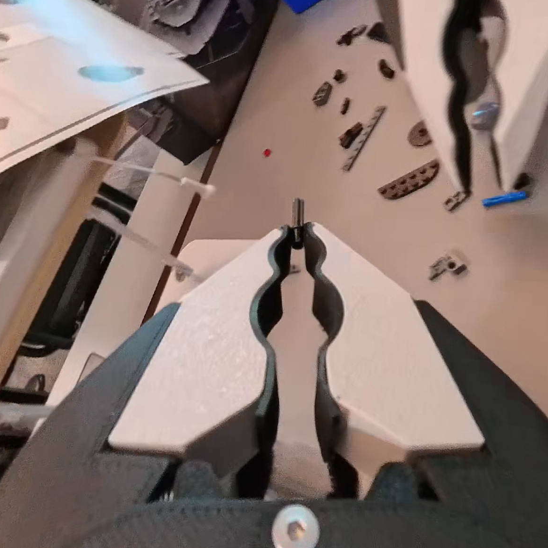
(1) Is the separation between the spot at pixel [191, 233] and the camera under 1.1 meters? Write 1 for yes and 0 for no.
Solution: 1
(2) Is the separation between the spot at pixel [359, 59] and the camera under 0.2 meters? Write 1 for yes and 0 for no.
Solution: 0
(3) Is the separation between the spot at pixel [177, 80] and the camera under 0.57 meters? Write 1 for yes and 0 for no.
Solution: 1
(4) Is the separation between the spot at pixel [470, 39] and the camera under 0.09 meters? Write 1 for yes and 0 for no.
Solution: 0
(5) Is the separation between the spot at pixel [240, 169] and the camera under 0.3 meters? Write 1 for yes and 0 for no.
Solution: 0
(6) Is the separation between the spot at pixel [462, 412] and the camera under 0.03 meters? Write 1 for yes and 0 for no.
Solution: 0
